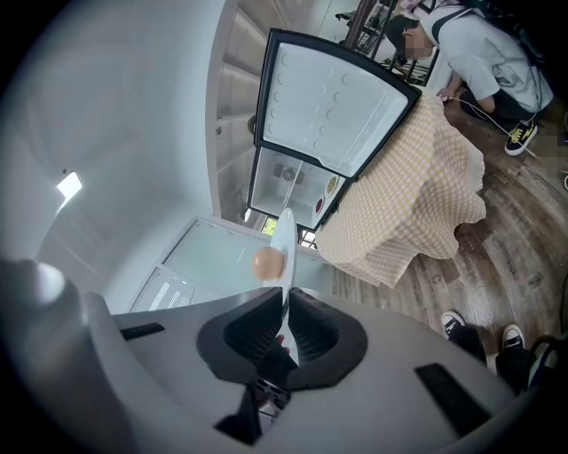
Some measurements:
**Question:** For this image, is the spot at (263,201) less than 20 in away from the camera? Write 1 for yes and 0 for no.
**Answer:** 0

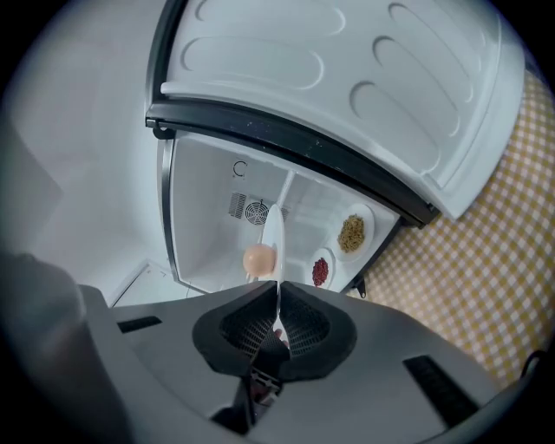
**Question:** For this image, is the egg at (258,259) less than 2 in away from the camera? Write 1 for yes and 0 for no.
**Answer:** 0

